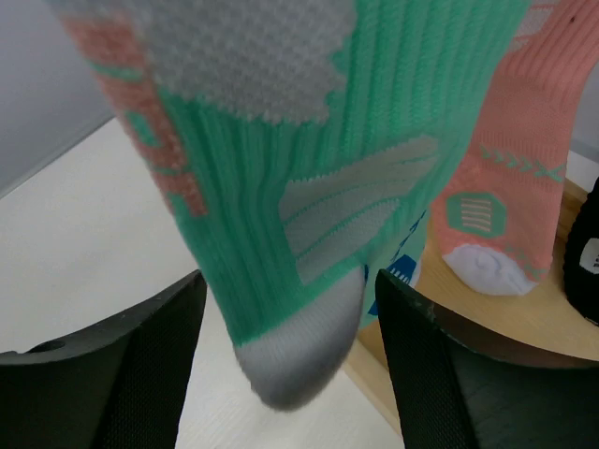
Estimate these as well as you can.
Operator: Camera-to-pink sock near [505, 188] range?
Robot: Around 9.0in.
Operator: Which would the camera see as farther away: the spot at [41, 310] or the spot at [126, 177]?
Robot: The spot at [126, 177].
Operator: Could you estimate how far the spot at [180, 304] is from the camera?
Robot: Around 4.6in.
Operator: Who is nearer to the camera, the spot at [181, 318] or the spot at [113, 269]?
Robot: The spot at [181, 318].
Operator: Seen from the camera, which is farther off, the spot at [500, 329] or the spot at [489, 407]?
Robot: The spot at [500, 329].
